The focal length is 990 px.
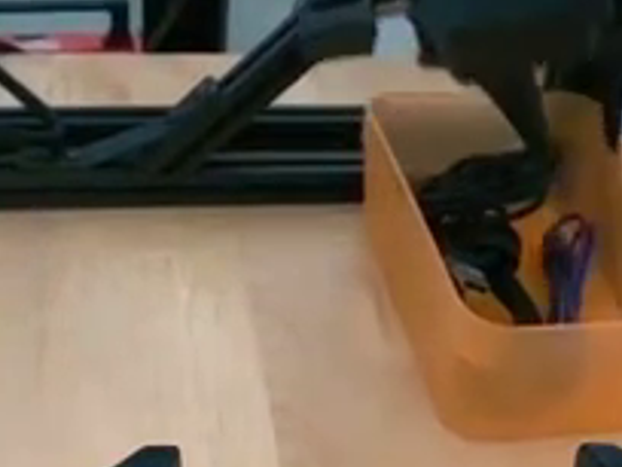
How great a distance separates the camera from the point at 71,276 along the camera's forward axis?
1.517ft

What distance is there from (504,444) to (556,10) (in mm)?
169

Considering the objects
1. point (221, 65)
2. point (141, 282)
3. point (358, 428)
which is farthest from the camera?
point (221, 65)

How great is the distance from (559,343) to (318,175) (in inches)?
7.84

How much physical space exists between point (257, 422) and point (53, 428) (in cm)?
8.1

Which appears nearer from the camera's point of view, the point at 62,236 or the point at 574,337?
the point at 574,337

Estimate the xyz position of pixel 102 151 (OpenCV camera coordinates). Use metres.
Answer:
(-0.107, -0.041, 0.508)

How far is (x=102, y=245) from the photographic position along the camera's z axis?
0.485 m

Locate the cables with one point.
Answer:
[501, 273]

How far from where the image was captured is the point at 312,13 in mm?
449

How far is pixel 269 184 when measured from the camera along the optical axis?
20.69 inches

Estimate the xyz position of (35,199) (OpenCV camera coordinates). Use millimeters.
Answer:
(-140, -16, 501)

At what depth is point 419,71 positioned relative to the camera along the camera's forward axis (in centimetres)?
64.4

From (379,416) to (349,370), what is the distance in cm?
3.0

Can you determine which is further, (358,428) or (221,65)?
(221,65)

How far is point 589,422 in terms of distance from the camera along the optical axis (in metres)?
0.405

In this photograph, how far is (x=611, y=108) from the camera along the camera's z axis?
49.6cm

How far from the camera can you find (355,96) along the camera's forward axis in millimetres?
605
